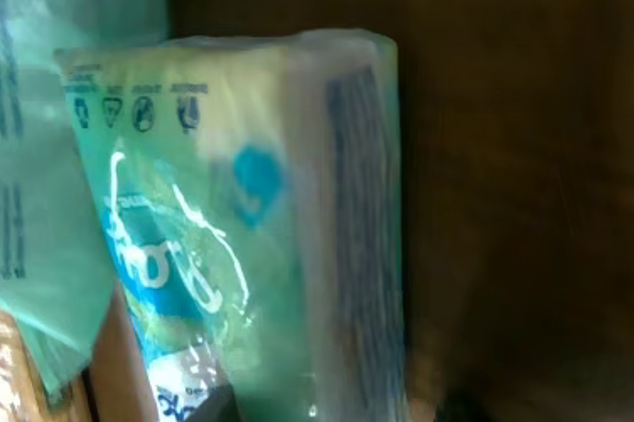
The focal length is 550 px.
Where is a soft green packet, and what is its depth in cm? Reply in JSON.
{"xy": [238, 129], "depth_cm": 6.7}
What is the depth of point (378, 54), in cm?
7.3
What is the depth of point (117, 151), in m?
0.078
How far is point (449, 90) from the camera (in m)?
0.078
